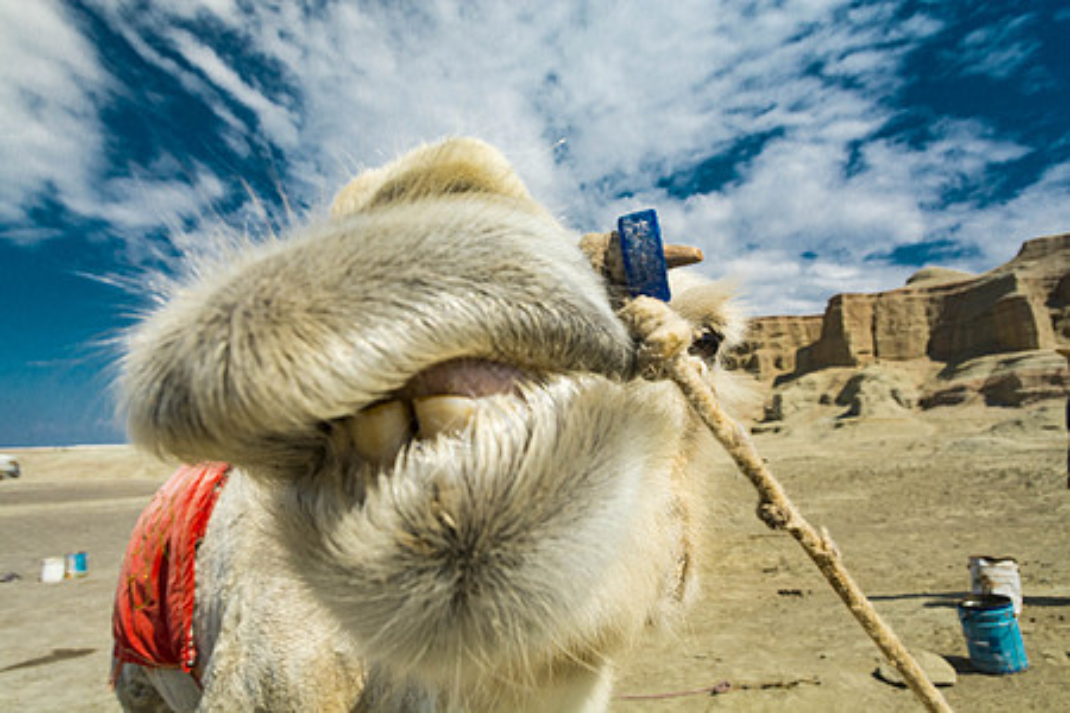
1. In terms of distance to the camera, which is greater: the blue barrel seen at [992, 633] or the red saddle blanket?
the blue barrel
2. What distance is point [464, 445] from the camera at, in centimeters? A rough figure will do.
approximately 81 cm
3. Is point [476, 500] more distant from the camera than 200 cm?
no
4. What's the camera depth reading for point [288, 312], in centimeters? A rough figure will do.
approximately 76 cm
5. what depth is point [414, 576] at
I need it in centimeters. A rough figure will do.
approximately 80 cm
